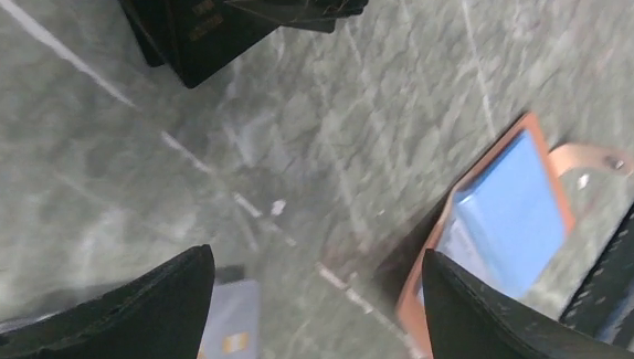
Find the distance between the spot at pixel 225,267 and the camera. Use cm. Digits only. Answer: 21.5
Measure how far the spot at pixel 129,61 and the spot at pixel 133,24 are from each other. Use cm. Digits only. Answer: 1.4
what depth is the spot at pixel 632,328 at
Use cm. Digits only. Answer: 41.7
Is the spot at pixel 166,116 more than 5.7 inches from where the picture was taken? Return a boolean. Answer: True
